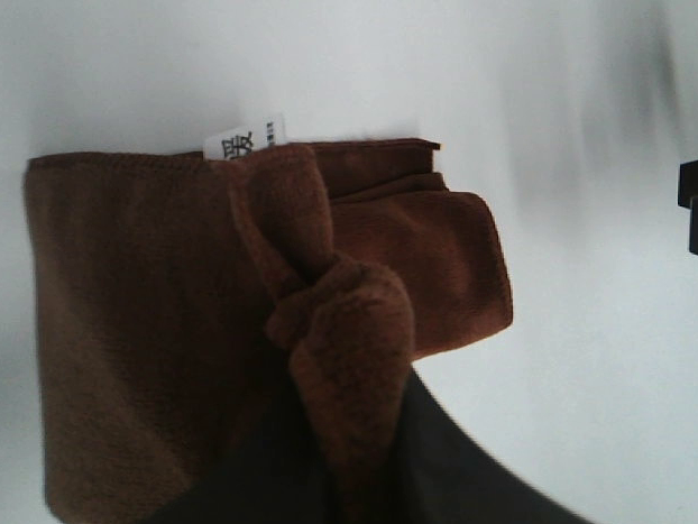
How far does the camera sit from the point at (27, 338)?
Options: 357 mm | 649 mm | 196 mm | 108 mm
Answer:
196 mm
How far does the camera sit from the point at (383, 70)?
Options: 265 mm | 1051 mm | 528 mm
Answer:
265 mm
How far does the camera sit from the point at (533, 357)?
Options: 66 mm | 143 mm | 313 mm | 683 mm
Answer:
313 mm
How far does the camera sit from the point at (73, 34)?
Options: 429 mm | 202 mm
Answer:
202 mm
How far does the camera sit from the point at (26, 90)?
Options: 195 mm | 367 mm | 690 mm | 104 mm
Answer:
195 mm
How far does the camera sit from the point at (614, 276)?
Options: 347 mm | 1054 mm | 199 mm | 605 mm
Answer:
347 mm
